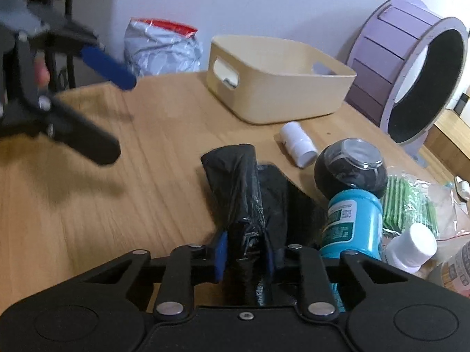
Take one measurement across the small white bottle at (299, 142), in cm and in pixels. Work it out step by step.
Actual size ≈ 2.9 cm
Edge pixels: (286, 152), (309, 136)
Apparent size = sqrt((309 - 286)^2 + (152 - 136)^2) = 28 px
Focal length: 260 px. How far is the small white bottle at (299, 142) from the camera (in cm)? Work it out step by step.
Depth = focal length * actual size / apparent size = 260 * 2.9 / 28 = 26.9 cm
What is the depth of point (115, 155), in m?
0.122
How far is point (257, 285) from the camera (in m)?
0.126
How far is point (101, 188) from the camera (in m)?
0.194
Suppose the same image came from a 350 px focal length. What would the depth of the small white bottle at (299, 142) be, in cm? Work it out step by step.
Depth = focal length * actual size / apparent size = 350 * 2.9 / 28 = 36.2 cm
